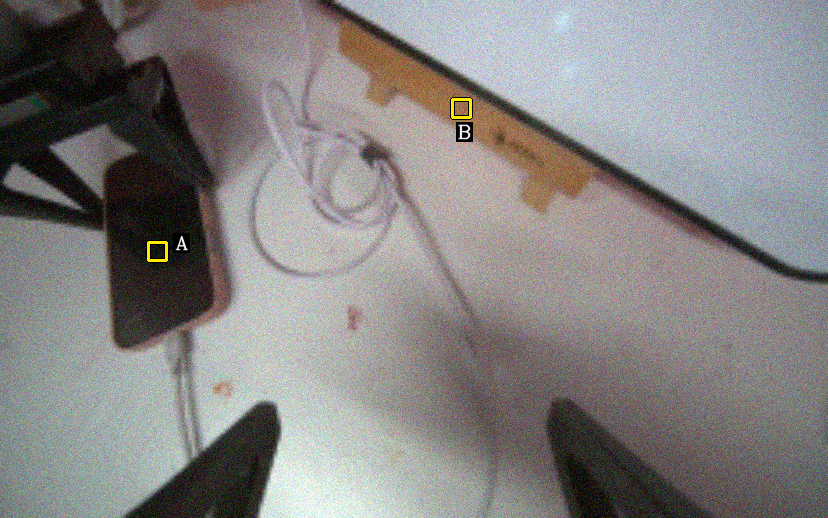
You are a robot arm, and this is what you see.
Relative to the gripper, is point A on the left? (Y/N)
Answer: Y.
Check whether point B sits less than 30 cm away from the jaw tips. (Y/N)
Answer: Y.
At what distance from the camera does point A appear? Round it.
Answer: 21 cm.
